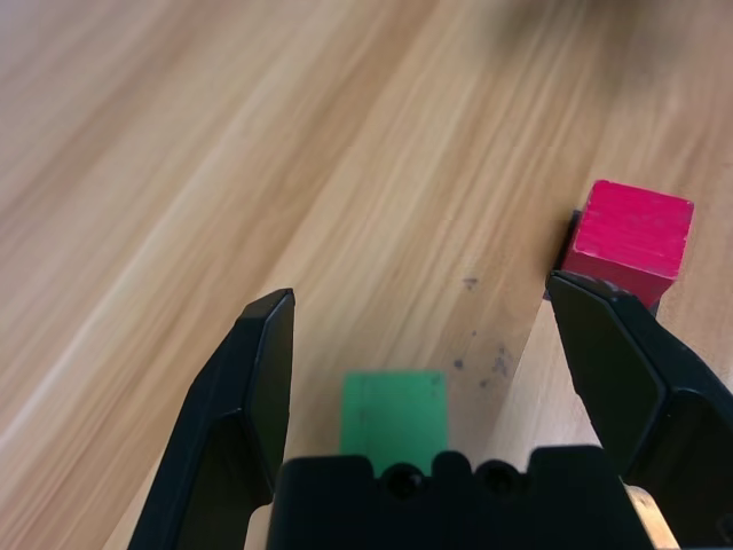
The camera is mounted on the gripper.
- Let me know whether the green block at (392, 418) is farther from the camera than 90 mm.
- Yes.
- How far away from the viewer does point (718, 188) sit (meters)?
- 0.236 m.
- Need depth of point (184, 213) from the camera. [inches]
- 11.5 in.
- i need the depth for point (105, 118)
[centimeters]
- 34.7 cm.
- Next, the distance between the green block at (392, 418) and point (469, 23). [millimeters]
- 296 mm.
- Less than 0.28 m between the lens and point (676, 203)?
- Yes.
